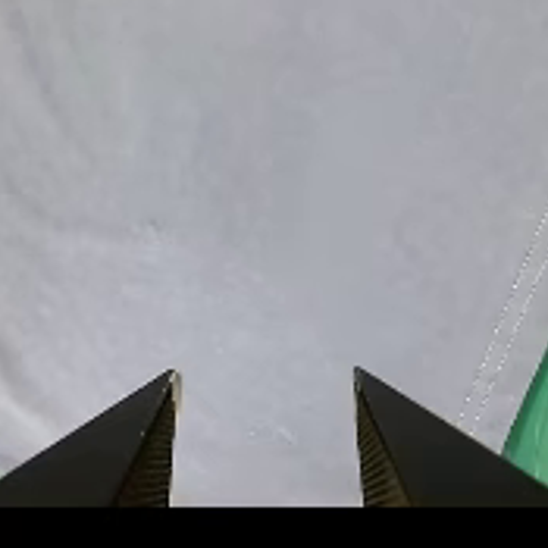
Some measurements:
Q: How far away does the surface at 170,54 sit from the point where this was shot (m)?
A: 0.288 m or so.
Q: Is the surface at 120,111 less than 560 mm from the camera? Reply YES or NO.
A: YES
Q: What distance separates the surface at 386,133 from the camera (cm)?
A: The camera is 27.0 cm from the surface at 386,133.
